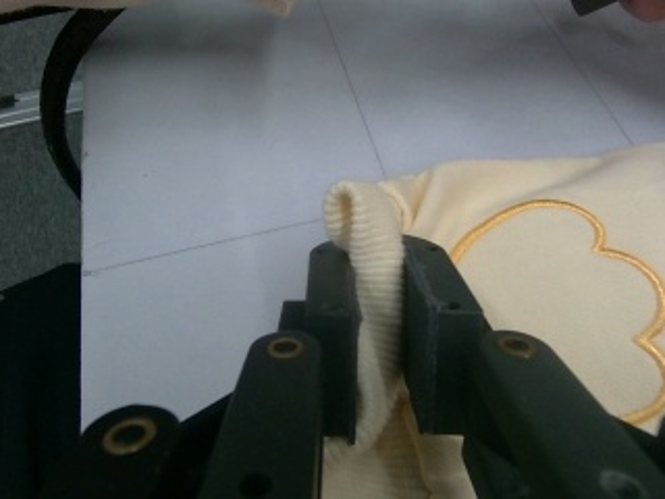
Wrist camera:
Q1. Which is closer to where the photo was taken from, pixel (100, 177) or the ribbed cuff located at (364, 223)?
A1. ribbed cuff located at (364, 223)

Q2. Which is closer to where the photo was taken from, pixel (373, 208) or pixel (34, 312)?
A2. pixel (373, 208)

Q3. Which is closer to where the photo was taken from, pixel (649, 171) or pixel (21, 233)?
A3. pixel (649, 171)

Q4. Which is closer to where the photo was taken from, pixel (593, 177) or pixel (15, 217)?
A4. pixel (593, 177)

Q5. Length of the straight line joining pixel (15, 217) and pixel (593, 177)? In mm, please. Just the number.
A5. 1088

